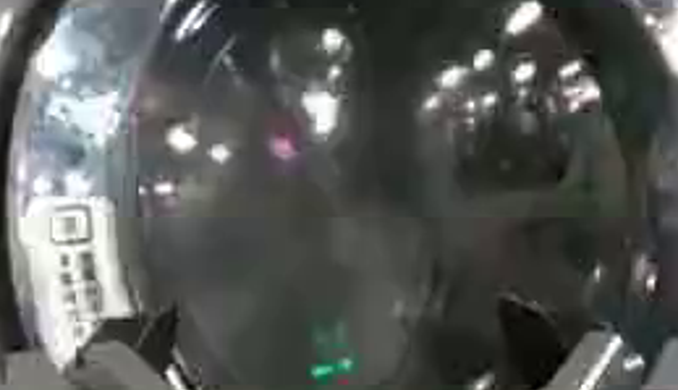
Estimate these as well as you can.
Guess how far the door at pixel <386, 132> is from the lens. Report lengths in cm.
64.9 cm.
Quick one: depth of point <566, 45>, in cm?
67.1 cm.
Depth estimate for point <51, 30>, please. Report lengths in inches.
21.4 in.
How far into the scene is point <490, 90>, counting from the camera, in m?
0.665 m.
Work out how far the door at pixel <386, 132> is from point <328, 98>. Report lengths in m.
0.052 m.
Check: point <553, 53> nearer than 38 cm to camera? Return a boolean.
False
